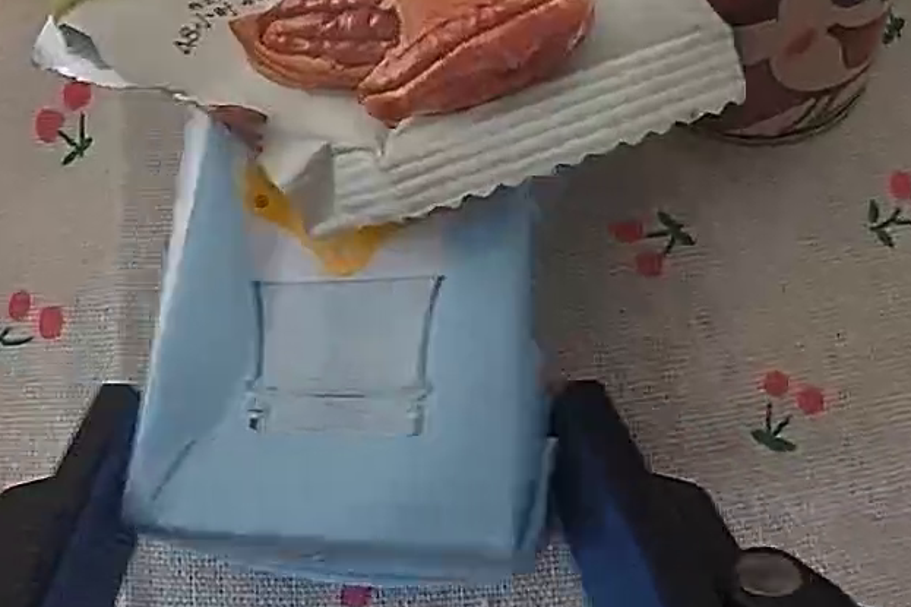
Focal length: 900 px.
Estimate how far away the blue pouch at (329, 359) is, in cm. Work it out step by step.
Actual size ≈ 4.6 cm
Opposite edges: (157, 330), (545, 397)
Apparent size = √((545 - 157)² + (397 - 330)²) = 394 px
Distance from the camera = focal length × actual size / apparent size = 900 × 4.6 / 394 = 10.5 cm
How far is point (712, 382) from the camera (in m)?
0.121
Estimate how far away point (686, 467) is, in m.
0.117
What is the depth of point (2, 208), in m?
0.160
